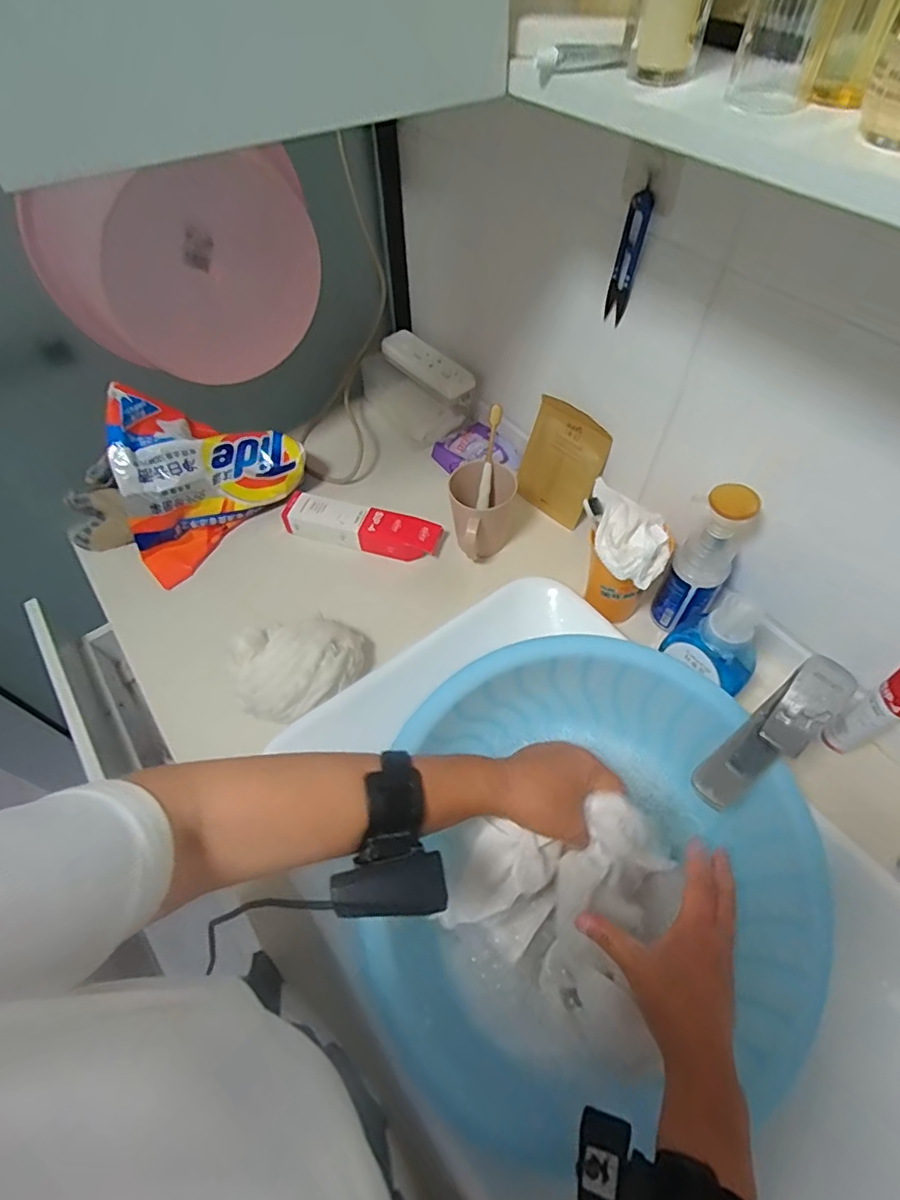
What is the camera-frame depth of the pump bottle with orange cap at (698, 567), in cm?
58.7
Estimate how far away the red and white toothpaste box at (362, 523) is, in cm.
75.6
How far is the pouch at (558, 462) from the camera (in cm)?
74.7
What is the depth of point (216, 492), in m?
0.67
